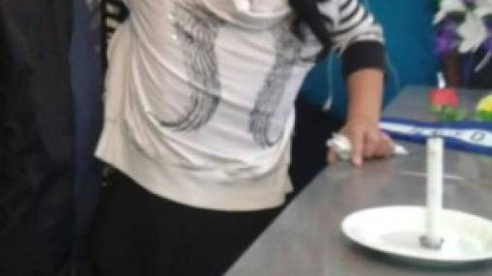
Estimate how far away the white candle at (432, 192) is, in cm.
159.1
